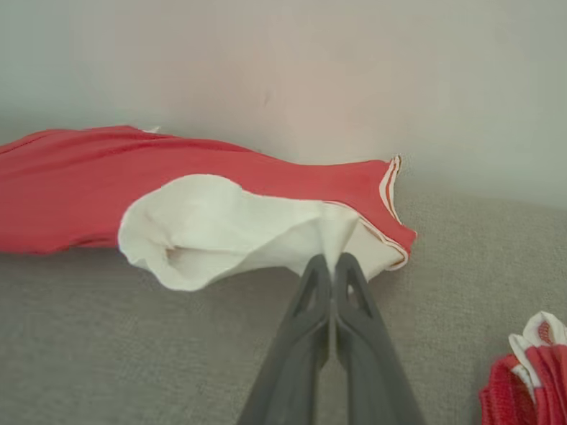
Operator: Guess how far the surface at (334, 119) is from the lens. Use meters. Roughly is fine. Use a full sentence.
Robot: The camera is separated from the surface at (334, 119) by 0.47 m.
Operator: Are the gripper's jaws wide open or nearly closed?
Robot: nearly closed
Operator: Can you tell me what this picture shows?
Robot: A gripper reaches toward red and white fabric lying on a grey surface, with another red and white piece at the lower right and a pale wall behind.
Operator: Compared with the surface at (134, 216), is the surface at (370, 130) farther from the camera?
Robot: yes
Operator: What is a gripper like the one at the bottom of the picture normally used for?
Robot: It is used for grasping and moving objects.
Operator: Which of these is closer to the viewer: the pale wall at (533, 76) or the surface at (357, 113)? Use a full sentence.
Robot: Comparing the pale wall at (533, 76) and the surface at (357, 113), the smaller distance from the camera belongs to the pale wall at (533, 76).
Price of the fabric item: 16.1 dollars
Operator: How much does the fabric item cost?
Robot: 16.1 dollars
